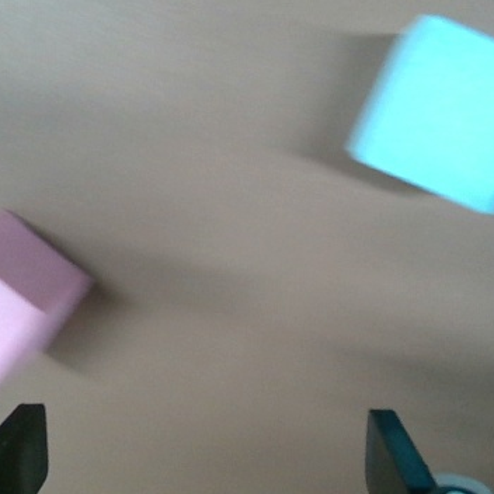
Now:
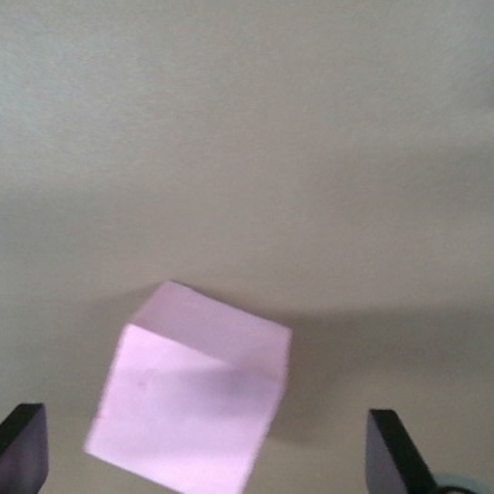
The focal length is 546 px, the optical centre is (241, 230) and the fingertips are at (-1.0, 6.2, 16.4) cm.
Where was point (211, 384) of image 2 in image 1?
out of view
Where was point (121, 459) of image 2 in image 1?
out of view
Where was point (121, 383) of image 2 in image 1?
out of view
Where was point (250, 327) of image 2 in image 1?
[51, 266]
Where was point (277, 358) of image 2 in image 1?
[58, 294]
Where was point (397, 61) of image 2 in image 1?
[226, 90]
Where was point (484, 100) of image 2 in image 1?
[282, 143]
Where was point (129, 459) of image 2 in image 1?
out of view
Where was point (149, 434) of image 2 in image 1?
out of view
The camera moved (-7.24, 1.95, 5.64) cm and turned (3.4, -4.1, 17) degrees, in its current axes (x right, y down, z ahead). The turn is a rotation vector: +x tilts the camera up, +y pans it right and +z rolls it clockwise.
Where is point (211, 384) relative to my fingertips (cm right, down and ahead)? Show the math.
Same point in image 1: out of view, so can't triangulate
Estimated depth: about 20.2 cm
Right of the camera = (x - centre x) * depth / focal length = (211 - 241) * 20.2 / 546 = -1.1 cm
Down from the camera = (y - centre y) * depth / focal length = (384 - 230) * 20.2 / 546 = 5.7 cm
Offset = (right, down, depth) - fingertips = (-1.1, 5.7, 20.2) - (-1.0, 6.2, 16.4) = (-0.1, -0.5, 3.8) cm
Between the fingers? no
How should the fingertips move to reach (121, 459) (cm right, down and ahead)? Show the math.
Same point in image 1: out of view, so can't triangulate
Estimated depth: about 21.2 cm
Right of the camera = (x - centre x) * depth / focal length = (121 - 241) * 21.2 / 546 = -4.7 cm
Down from the camera = (y - centre y) * depth / focal length = (459 - 230) * 21.2 / 546 = 8.9 cm
Offset = (right, down, depth) - fingertips = (-4.7, 8.9, 21.2) - (-1.0, 6.2, 16.4) = (-3.7, 2.7, 4.8) cm
Between the fingers? no
